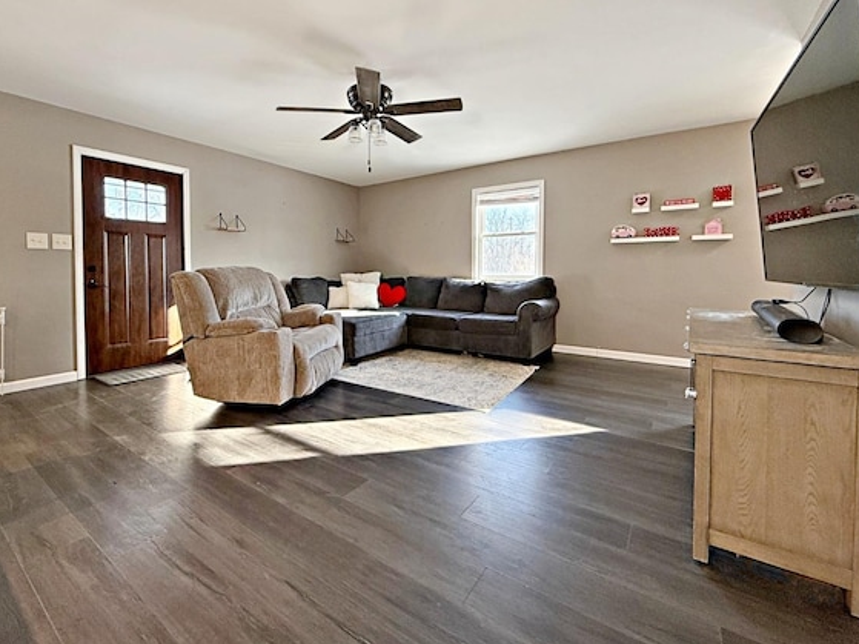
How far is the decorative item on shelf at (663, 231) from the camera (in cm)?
406.8
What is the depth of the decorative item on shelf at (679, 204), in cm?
396.5
